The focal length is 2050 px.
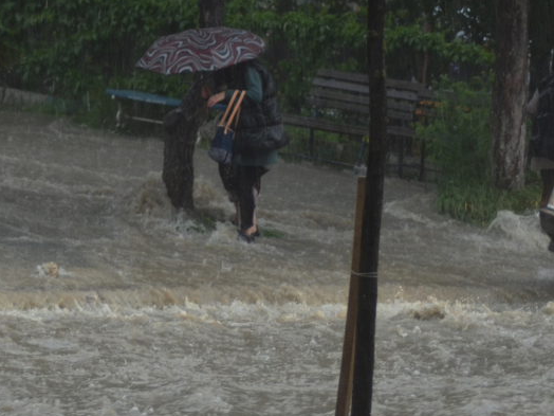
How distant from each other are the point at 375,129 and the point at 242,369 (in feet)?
13.7

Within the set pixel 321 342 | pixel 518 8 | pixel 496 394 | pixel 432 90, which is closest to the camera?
pixel 496 394

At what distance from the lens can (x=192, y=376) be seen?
11.6 meters

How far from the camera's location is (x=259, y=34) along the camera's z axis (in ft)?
103

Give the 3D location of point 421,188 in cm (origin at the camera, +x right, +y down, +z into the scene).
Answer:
(187, -25, 2649)

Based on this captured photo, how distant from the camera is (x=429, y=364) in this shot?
12.5 m

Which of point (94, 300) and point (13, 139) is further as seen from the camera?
point (13, 139)

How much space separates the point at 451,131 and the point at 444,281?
763 centimetres

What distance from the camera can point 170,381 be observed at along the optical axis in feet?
37.2

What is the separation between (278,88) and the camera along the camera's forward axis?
31522 mm

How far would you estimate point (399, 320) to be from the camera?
48.0 ft

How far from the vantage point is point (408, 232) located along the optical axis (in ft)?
68.8

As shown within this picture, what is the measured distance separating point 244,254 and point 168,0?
47.8 feet

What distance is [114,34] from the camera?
3347 centimetres

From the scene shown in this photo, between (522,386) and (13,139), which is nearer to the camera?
(522,386)

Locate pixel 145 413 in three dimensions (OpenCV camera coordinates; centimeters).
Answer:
(-66, 103, 1024)

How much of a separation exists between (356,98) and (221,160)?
12001mm

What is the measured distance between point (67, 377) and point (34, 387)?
0.45 m

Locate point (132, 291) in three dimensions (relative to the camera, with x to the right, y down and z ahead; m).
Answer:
(-1.04, 0.60, 14.78)

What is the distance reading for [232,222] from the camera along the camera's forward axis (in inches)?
776

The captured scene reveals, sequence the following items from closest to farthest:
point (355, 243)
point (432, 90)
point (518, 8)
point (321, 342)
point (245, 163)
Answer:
point (355, 243) → point (321, 342) → point (245, 163) → point (518, 8) → point (432, 90)

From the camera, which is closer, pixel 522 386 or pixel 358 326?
pixel 358 326

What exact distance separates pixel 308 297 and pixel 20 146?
1330 centimetres
